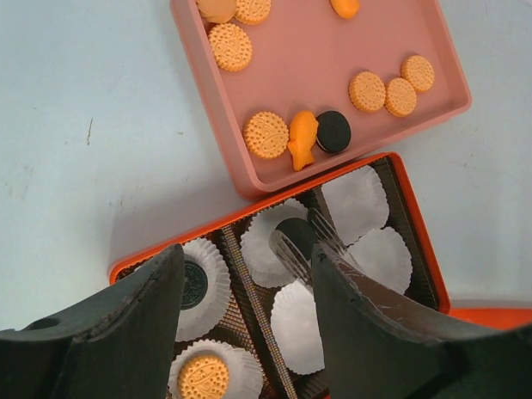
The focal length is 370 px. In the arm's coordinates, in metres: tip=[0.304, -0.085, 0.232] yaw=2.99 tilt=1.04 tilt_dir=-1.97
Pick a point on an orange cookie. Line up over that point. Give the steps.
Orange cookie: at (229, 42)
Where the gripper would land: (160, 251)
Offset right in the image ≈ 0.059 m
Offset up in the image ≈ 0.207 m
Image right, in the arm's axes = (cos(yaw), sin(yaw)) = (cos(2.99), sin(2.99)) = (-0.989, 0.151)
Image up, in the arm's axes = (-sin(yaw), cos(yaw)) = (-0.151, -0.989)
Move = offset right × image right + offset up × image up = 0.059 × (-0.989, 0.151) + 0.207 × (-0.151, -0.989) = (-0.090, -0.196) m
Target = tip + move = (0.304, -0.085) + (-0.090, -0.196) = (0.214, -0.281) m
Length of the move = √((-0.090)² + (-0.196)²) = 0.216 m
Lined up to begin with (within 0.02 m)? 0.216 ≥ 0.02, so no
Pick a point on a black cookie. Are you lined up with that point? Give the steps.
Black cookie: at (333, 128)
Where the gripper would land: (160, 251)
Offset right in the image ≈ 0.179 m
Offset up in the image ≈ 0.132 m
Image right, in the arm's axes = (cos(yaw), sin(yaw)) = (cos(2.99), sin(2.99)) = (-0.989, 0.151)
Image up, in the arm's axes = (-sin(yaw), cos(yaw)) = (-0.151, -0.989)
Move = offset right × image right + offset up × image up = 0.179 × (-0.989, 0.151) + 0.132 × (-0.151, -0.989) = (-0.197, -0.104) m
Target = tip + move = (0.304, -0.085) + (-0.197, -0.104) = (0.107, -0.189) m
Length of the move = √((-0.197)² + (-0.104)²) = 0.223 m
Lined up (within 0.02 m)? 0.223 ≥ 0.02, so no
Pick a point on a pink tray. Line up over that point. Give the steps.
Pink tray: at (314, 47)
Where the gripper would land: (160, 251)
Offset right in the image ≈ 0.164 m
Offset up in the image ≈ 0.229 m
Image right, in the arm's axes = (cos(yaw), sin(yaw)) = (cos(2.99), sin(2.99)) = (-0.989, 0.151)
Image up, in the arm's axes = (-sin(yaw), cos(yaw)) = (-0.151, -0.989)
Move = offset right × image right + offset up × image up = 0.164 × (-0.989, 0.151) + 0.229 × (-0.151, -0.989) = (-0.197, -0.202) m
Target = tip + move = (0.304, -0.085) + (-0.197, -0.202) = (0.107, -0.287) m
Length of the move = √((-0.197)² + (-0.202)²) = 0.282 m
Lined up to begin with (within 0.02 m)? 0.282 ≥ 0.02, so no
